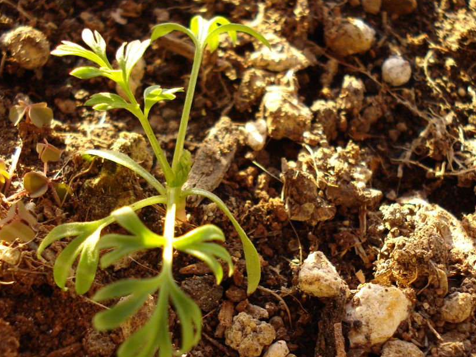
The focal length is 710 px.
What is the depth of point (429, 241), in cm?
11.6
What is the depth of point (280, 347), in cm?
10.8
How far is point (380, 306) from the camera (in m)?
0.110
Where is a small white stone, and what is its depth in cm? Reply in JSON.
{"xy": [375, 314], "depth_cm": 10.9}
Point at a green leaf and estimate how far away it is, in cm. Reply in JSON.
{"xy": [242, 238], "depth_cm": 10.5}
